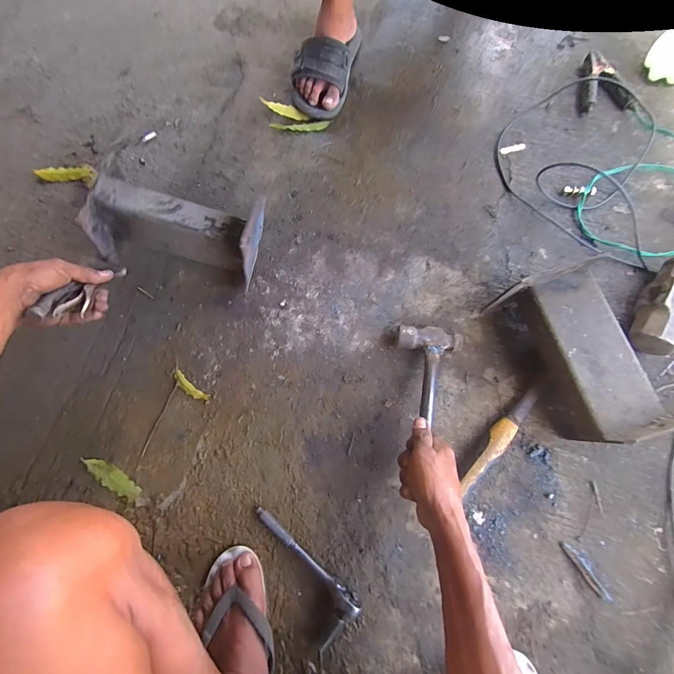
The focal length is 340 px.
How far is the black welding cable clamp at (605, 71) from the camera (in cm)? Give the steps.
Endpoints: (590, 51), (589, 111)
Physical span ~ 11.9 cm
Span in the image = sqrt((590 - 589)**2 + (111 - 51)**2) = 60 px
Depth = focal length * physical span / span in the image = 340 * 11.9 / 60 = 67.4 cm
